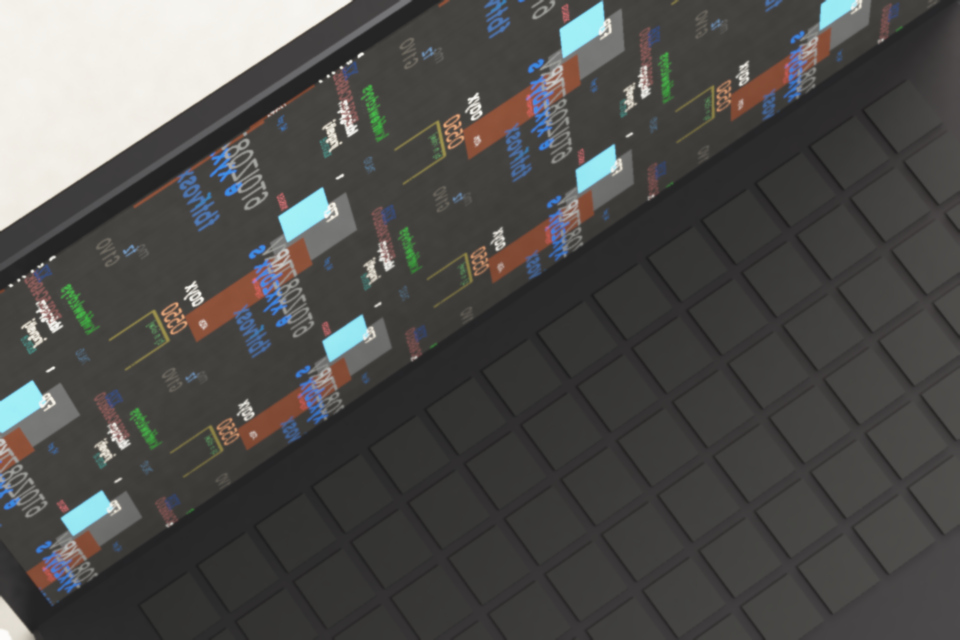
Is the surface at x=198, y=303 more in the foreground than the surface at x=594, y=523?
a) No
b) Yes
b
Along the viewing direction, how far away is the surface at x=563, y=168?
a) 763 millimetres
b) 415 millimetres
a
Could you tell me how far apart the surface at x=335, y=237 and the surface at x=692, y=561 really are?
a) 153 millimetres
b) 82 millimetres
c) 285 millimetres
d) 530 millimetres
a
How far off is the surface at x=692, y=561 from whoever took this picture?
a) 796 millimetres
b) 462 millimetres
a
Would you say the surface at x=883, y=5 sits under 600 millimetres away from the camera?
a) Yes
b) No
b
Would the surface at x=335, y=237 be more than 1300 millimetres from the camera in this shot?
a) Yes
b) No
b
Camera distance of the surface at x=699, y=365?
a) 812 millimetres
b) 1604 millimetres
a
